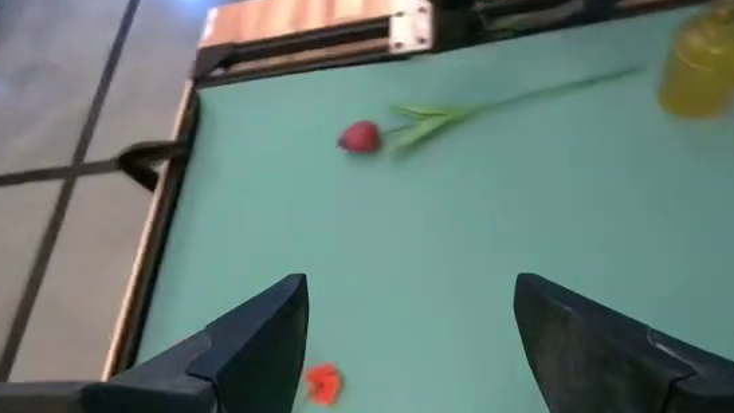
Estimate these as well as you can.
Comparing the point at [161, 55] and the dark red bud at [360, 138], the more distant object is the point at [161, 55].
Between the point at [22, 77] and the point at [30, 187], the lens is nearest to the point at [30, 187].
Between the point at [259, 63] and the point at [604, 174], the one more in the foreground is the point at [604, 174].
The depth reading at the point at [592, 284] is 387 mm.
